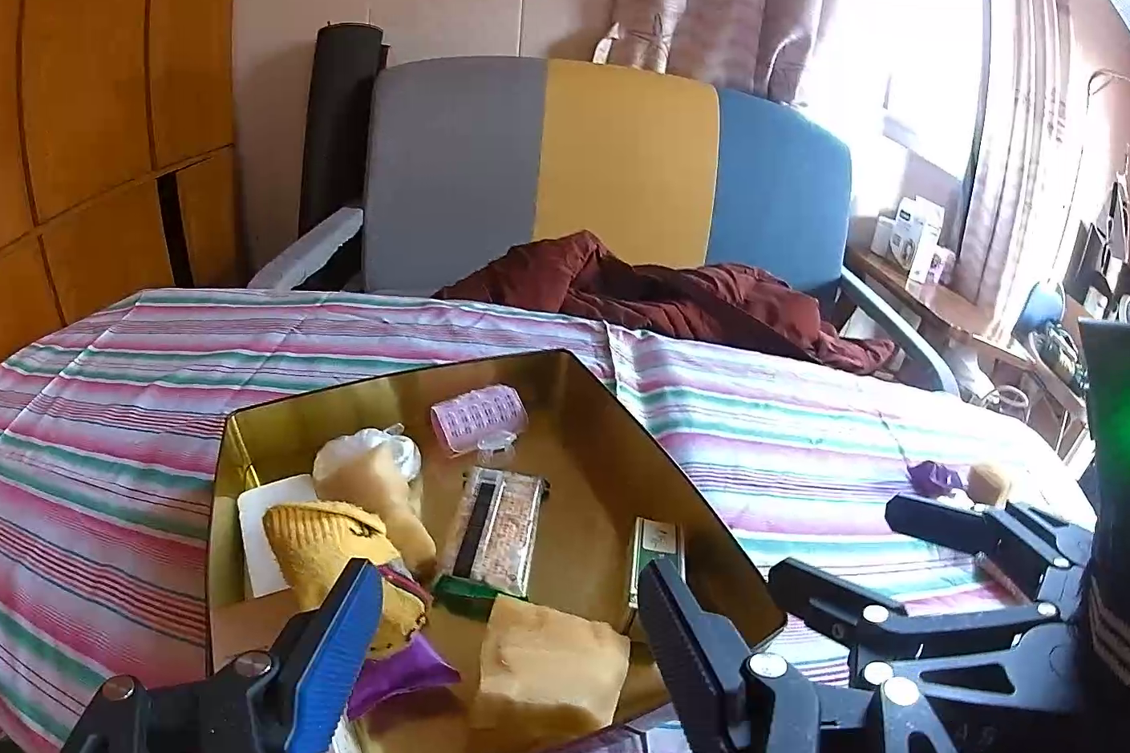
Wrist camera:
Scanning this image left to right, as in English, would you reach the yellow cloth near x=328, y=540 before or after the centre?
Before
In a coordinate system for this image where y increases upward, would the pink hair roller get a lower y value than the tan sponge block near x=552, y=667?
No
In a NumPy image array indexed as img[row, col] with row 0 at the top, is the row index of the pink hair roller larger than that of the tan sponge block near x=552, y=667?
No
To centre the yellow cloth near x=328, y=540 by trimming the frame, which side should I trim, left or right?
Right
